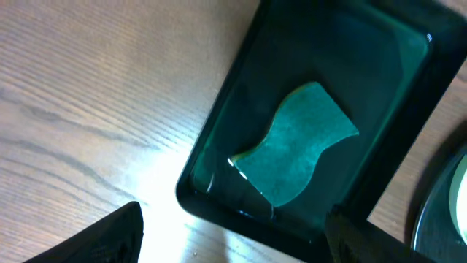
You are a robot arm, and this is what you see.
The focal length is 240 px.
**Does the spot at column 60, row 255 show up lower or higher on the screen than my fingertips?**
lower

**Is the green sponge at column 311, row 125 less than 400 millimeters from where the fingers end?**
yes

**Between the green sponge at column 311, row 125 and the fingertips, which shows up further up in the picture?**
the green sponge at column 311, row 125

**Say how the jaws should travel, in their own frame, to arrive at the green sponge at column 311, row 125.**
77 millimeters right; 25 millimeters down; 145 millimeters forward

